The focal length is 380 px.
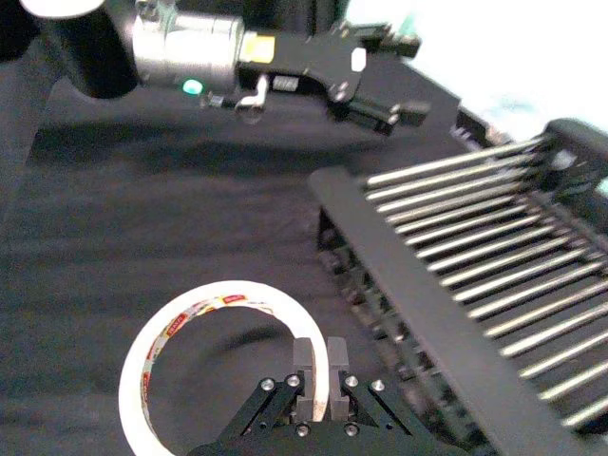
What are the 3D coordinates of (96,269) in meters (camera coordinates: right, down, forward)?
(-0.172, 0.029, 0.304)

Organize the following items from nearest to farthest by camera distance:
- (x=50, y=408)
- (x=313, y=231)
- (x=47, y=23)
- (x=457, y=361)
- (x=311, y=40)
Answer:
(x=457, y=361), (x=50, y=408), (x=47, y=23), (x=311, y=40), (x=313, y=231)

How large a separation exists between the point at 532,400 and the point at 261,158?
359 millimetres

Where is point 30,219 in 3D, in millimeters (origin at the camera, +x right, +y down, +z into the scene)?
(-259, -13, 348)

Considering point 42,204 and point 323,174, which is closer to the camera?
point 323,174

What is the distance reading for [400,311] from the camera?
177 millimetres

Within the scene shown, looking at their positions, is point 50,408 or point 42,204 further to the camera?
point 42,204

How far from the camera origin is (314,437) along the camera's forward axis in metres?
0.116

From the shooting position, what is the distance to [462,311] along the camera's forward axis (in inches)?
6.97

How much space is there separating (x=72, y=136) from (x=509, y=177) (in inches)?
19.92

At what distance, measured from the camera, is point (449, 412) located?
20.3cm

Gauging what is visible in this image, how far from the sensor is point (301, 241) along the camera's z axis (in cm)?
33.4

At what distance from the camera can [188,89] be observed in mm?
294

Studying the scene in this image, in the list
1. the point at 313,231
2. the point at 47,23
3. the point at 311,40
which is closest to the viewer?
the point at 47,23

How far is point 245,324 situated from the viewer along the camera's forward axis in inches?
10.59

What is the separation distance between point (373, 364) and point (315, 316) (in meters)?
0.053

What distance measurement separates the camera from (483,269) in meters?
0.307

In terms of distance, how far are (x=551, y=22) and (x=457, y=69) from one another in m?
0.174

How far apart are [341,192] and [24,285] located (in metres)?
0.257

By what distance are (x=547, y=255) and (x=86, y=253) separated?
40.1 centimetres

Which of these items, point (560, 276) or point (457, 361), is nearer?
point (457, 361)

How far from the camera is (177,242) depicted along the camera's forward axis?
32.9 cm

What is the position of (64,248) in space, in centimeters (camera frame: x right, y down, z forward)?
(-21.0, 1.3, 32.1)
